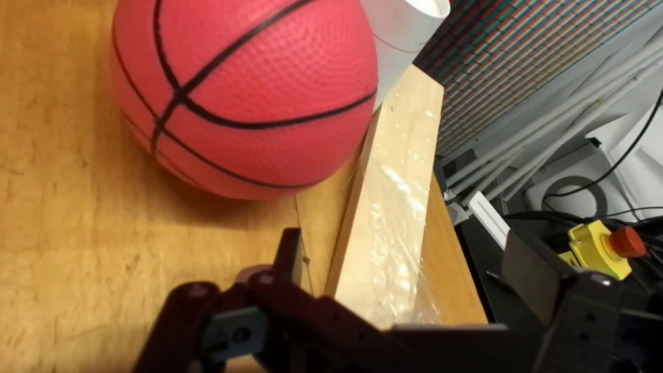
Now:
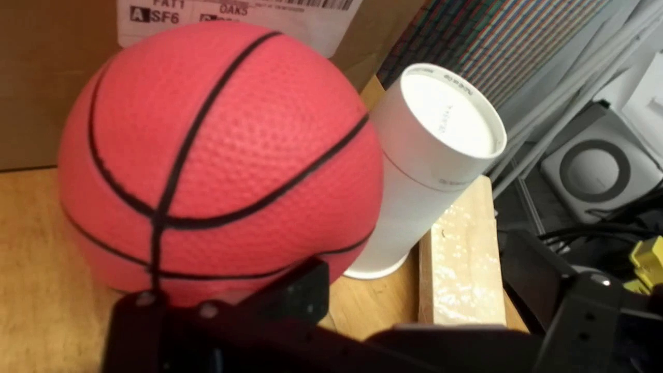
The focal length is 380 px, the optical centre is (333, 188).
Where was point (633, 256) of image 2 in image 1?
[571, 231]
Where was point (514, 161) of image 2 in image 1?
[499, 179]
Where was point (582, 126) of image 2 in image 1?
[571, 162]
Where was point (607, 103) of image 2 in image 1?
[598, 142]
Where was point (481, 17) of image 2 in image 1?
[491, 21]
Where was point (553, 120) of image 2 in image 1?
[543, 145]
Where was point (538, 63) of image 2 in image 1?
[539, 83]
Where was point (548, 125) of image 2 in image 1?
[538, 149]
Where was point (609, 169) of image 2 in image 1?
[587, 206]
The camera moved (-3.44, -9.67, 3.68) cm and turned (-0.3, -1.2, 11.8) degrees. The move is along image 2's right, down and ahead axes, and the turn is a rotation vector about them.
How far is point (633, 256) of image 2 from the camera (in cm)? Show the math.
Same point in image 1: (571, 231)
Lens distortion: small
Without the rotation = (571, 231) rotated by (0.3, 1.2, -11.8) degrees = (586, 179)
Parallax in y = 179 - 256 = -77 px
Pixels from centre = 179 - 188 = -9 px
Depth = (focal length × move down - pixels from centre × move ahead) / parallax = (380 × (-9.67) - (-9) × 3.68) / (-77) = (-3674.6 - (-33.12)) / (-77) = -3641.48 / (-77) = 47.3 cm
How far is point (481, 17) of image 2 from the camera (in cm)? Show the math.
Same point in image 1: (491, 21)
Lens distortion: small
Without the rotation = (491, 21) rotated by (0.3, 1.2, -11.8) degrees = (463, -13)
Parallax in y = -13 - 17 = -30 px
Pixels from centre = -13 - 188 = -201 px
Depth = (focal length × move down - pixels from centre × move ahead) / parallax = (380 × (-9.67) - (-201) × 3.68) / (-30) = (-3674.6 - (-739.68)) / (-30) = -2934.92 / (-30) = 97.8 cm
